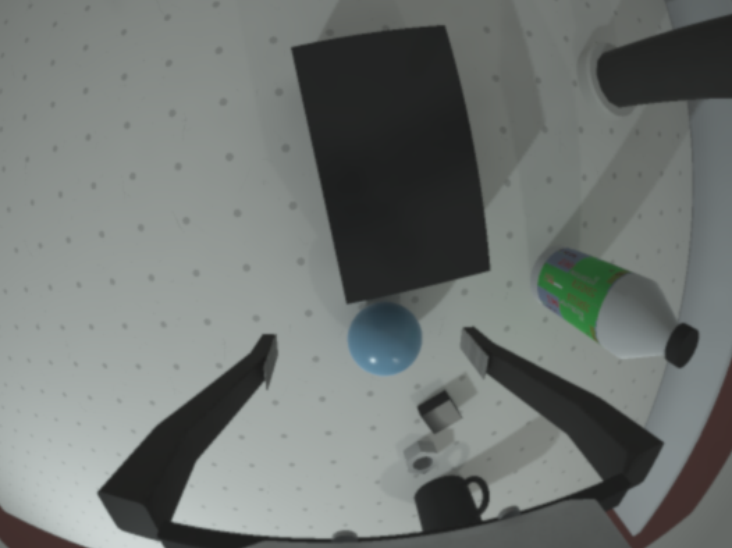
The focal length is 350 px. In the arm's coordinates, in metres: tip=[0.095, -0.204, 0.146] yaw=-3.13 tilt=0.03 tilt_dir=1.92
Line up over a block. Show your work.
Block: pixel (439, 412)
Going straight down, the gripper lands at: (357, 290)
Offset right in the image ≈ 0.094 m
Offset up in the image ≈ -0.166 m
Image right, in the arm's axes = (cos(yaw), sin(yaw)) = (cos(-3.13), sin(-3.13)) = (-1.000, -0.012)
Image up, in the arm's axes = (-sin(yaw), cos(yaw)) = (0.012, -1.000)
Move = offset right * image right + offset up * image up = 0.094 * (-1.000, -0.012) + (-0.166) * (0.012, -1.000) = (-0.096, 0.165) m
Target = tip + move = (0.095, -0.204) + (-0.096, 0.165) = (-0.001, -0.039) m
Distance to move = sqrt((-0.096)^2 + 0.165^2) = 0.191 m
Already lined up (within 0.02 m)? 0.191 >= 0.02, so no
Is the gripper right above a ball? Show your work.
Ball: pixel (384, 338)
Going straight down, the gripper lands at: (357, 290)
Offset right in the image ≈ 0.022 m
Offset up in the image ≈ -0.046 m
Image right, in the arm's axes = (cos(yaw), sin(yaw)) = (cos(-3.13), sin(-3.13)) = (-1.000, -0.012)
Image up, in the arm's axes = (-sin(yaw), cos(yaw)) = (0.012, -1.000)
Move = offset right * image right + offset up * image up = 0.022 * (-1.000, -0.012) + (-0.046) * (0.012, -1.000) = (-0.023, 0.046) m
Target = tip + move = (0.095, -0.204) + (-0.023, 0.046) = (0.072, -0.158) m
Distance to move = sqrt((-0.023)^2 + 0.046^2) = 0.051 m
Lined up (within 0.02 m)? 0.051 >= 0.02, so no
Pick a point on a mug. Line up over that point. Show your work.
Mug: pixel (450, 502)
Going straight down, the gripper lands at: (357, 290)
Offset right in the image ≈ 0.123 m
Offset up in the image ≈ -0.304 m
Image right, in the arm's axes = (cos(yaw), sin(yaw)) = (cos(-3.13), sin(-3.13)) = (-1.000, -0.012)
Image up, in the arm's axes = (-sin(yaw), cos(yaw)) = (0.012, -1.000)
Move = offset right * image right + offset up * image up = 0.123 * (-1.000, -0.012) + (-0.304) * (0.012, -1.000) = (-0.127, 0.303) m
Target = tip + move = (0.095, -0.204) + (-0.127, 0.303) = (-0.032, 0.099) m
Distance to move = sqrt((-0.127)^2 + 0.303^2) = 0.329 m
Already lined up (within 0.02 m)? 0.329 >= 0.02, so no
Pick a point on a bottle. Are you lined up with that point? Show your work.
Bottle: pixel (611, 306)
Going straight down, the gripper lands at: (357, 290)
Offset right in the image ≈ 0.193 m
Offset up in the image ≈ -0.011 m
Image right, in the arm's axes = (cos(yaw), sin(yaw)) = (cos(-3.13), sin(-3.13)) = (-1.000, -0.012)
Image up, in the arm's axes = (-sin(yaw), cos(yaw)) = (0.012, -1.000)
Move = offset right * image right + offset up * image up = 0.193 * (-1.000, -0.012) + (-0.011) * (0.012, -1.000) = (-0.193, 0.009) m
Target = tip + move = (0.095, -0.204) + (-0.193, 0.009) = (-0.098, -0.195) m
Distance to move = sqrt((-0.193)^2 + 0.009^2) = 0.193 m
Lined up (within 0.02 m)? 0.193 >= 0.02, so no
